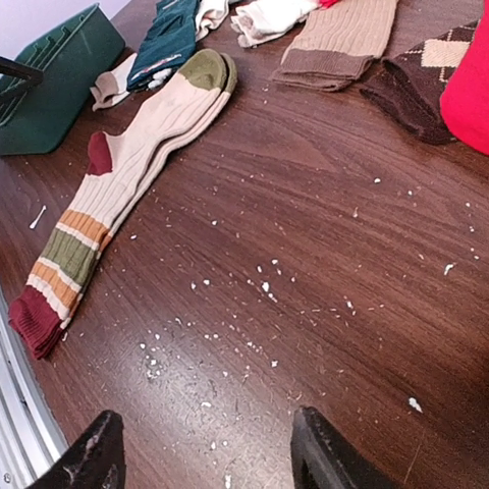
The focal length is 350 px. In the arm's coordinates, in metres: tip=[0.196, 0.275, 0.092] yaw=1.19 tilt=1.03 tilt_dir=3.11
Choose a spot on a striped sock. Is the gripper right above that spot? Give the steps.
Striped sock: pixel (42, 311)
Spot straight below the gripper: (291, 421)
Error right in the picture ≈ -0.203 m
Error up in the picture ≈ 0.091 m
Picture right, in the arm's axes = (cos(yaw), sin(yaw)) = (cos(1.19), sin(1.19)) = (0.372, 0.928)
Picture up, in the arm's axes = (-sin(yaw), cos(yaw)) = (-0.928, 0.372)
Move = error right × picture right + error up × picture up = -0.203 × (0.372, 0.928) + 0.091 × (-0.928, 0.372) = (-0.160, -0.155) m
New position = tip + move = (0.196, 0.275) + (-0.160, -0.155) = (0.036, 0.120) m
Length of the move = √((-0.160)² + (-0.155)²) = 0.223 m
Lined up (within 0.02 m)? 0.223 ≥ 0.02, so no
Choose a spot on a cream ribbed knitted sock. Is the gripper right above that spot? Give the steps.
Cream ribbed knitted sock: pixel (345, 36)
Spot straight below the gripper: (291, 421)
Error right in the picture ≈ 0.098 m
Error up in the picture ≈ 0.258 m
Picture right, in the arm's axes = (cos(yaw), sin(yaw)) = (cos(1.19), sin(1.19)) = (0.372, 0.928)
Picture up, in the arm's axes = (-sin(yaw), cos(yaw)) = (-0.928, 0.372)
Move = error right × picture right + error up × picture up = 0.098 × (0.372, 0.928) + 0.258 × (-0.928, 0.372) = (-0.203, 0.187) m
New position = tip + move = (0.196, 0.275) + (-0.203, 0.187) = (-0.007, 0.462) m
Length of the move = √((-0.203)² + 0.187²) = 0.276 m
Lined up (within 0.02 m)? 0.276 ≥ 0.02, so no
